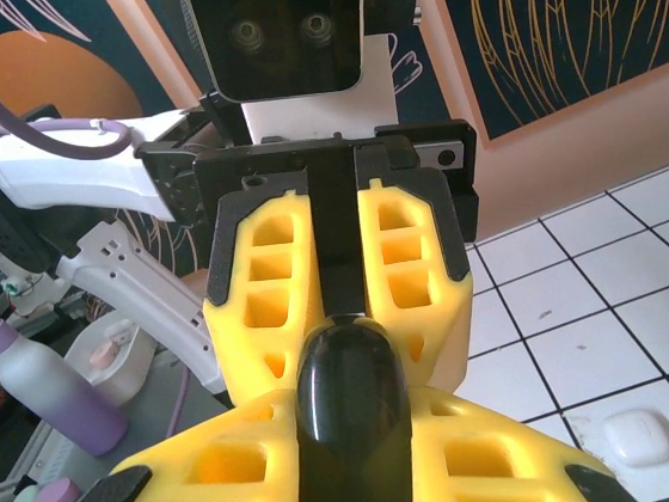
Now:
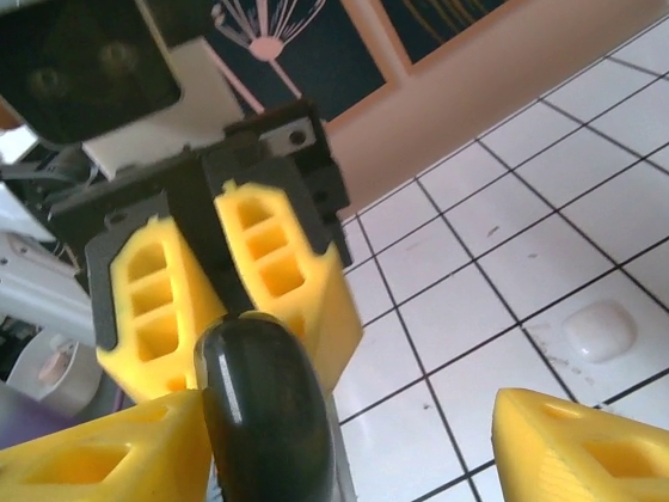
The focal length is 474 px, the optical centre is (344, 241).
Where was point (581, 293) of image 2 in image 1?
[625, 394]
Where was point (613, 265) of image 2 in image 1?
[660, 374]
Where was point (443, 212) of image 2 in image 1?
[498, 285]
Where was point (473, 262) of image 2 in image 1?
[522, 341]
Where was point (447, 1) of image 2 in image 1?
[533, 89]
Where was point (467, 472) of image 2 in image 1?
out of view
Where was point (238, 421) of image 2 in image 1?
moved
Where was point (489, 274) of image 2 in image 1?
[536, 356]
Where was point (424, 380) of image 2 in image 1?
hidden
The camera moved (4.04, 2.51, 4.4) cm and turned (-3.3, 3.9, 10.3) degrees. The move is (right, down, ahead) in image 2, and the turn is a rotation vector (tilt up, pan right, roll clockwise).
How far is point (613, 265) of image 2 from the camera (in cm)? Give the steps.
Match in image 1: (660, 374)
Lens distortion: small
Without the rotation = (660, 374) rotated by (3.3, -3.9, -10.3) degrees = (627, 288)
Parallax in y = 288 − 265 = 23 px
Pixels from centre = 288 − 241 = 47 px
Depth = (focal length × move down − pixels from centre × move ahead) ÷ parallax = (474 × 2.51 − 47 × 4.4) ÷ 23 = (1189.74 − 206.8) ÷ 23 = 982.94 ÷ 23 = 42.7 cm
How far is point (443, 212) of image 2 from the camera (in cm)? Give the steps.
Match in image 1: (498, 285)
Lens distortion: small
Without the rotation = (498, 285) rotated by (3.3, -3.9, -10.3) degrees = (466, 232)
Parallax in x = 466 − 443 = 23 px
Pixels from centre = 466 − 344 = 122 px
Depth = (focal length × move right − pixels from centre × move ahead) ÷ parallax = (474 × 4.04 − 122 × 4.4) ÷ 23 = (1914.96 − 536.8) ÷ 23 = 1378.16 ÷ 23 = 59.9 cm
